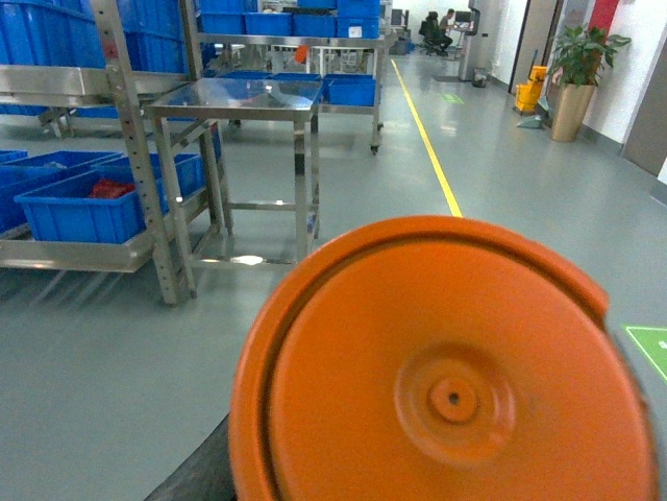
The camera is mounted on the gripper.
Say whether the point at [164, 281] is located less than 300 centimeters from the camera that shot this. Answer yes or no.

yes

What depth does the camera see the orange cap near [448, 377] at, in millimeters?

85 millimeters

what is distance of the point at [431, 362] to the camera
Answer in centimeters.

8.7 centimeters

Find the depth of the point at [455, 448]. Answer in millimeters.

79 millimeters

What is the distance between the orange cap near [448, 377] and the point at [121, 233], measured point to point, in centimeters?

154.5 centimeters

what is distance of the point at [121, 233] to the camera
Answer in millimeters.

1418 millimeters

